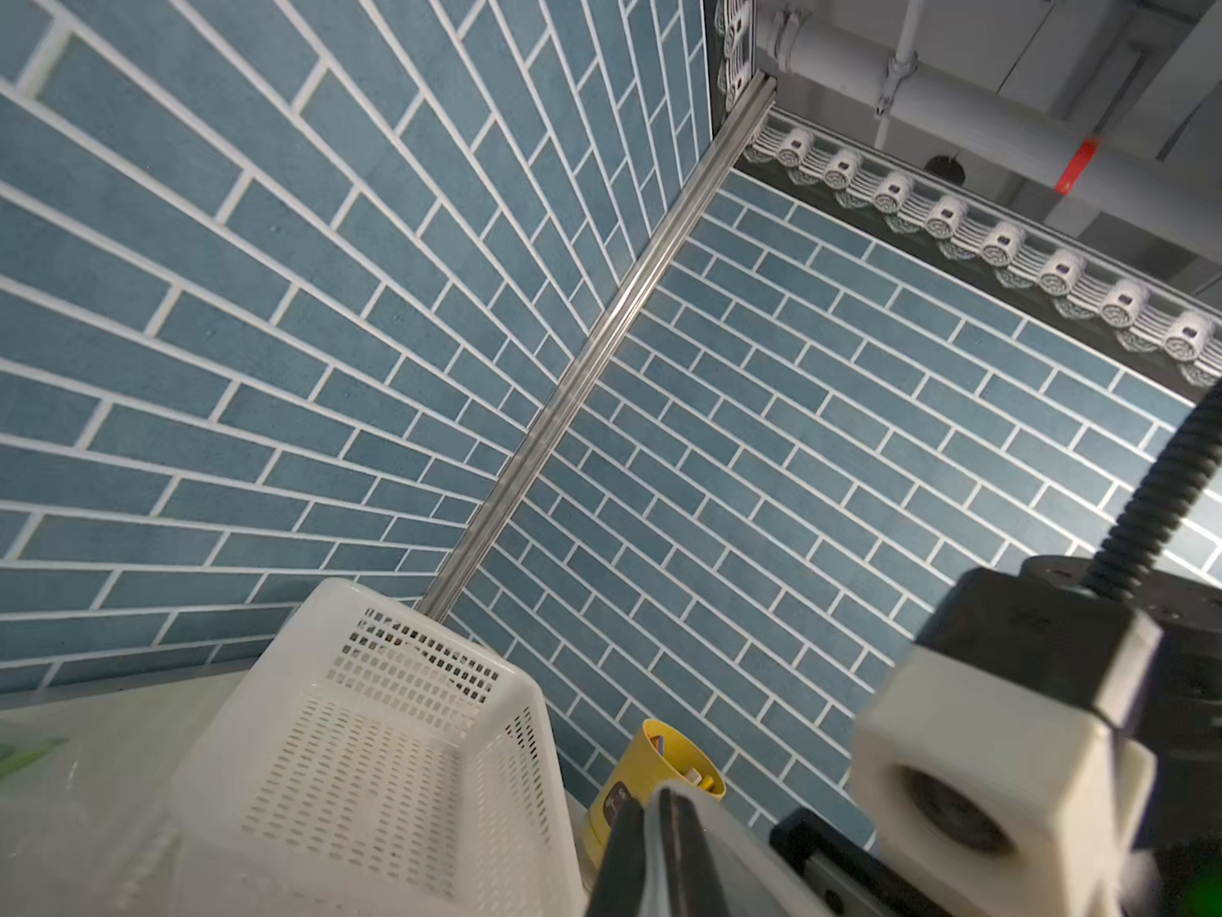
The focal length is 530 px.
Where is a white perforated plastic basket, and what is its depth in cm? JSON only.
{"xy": [372, 812], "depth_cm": 46.2}
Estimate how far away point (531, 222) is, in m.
0.567
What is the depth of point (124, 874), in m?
0.318
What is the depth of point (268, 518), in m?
0.487
